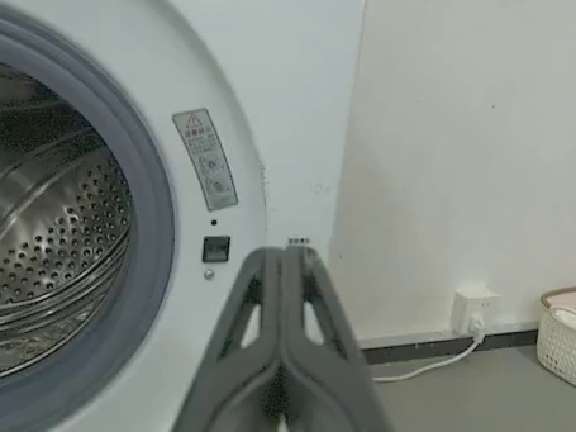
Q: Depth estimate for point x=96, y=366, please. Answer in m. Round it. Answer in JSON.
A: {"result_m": 0.48}
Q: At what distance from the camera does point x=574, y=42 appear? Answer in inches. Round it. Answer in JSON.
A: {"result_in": 47}
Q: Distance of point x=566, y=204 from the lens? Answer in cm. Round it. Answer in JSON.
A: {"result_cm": 135}
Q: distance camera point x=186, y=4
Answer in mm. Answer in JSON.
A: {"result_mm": 409}
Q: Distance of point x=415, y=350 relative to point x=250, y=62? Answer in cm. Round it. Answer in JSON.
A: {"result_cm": 99}
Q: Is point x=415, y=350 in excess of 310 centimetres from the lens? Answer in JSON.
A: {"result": false}
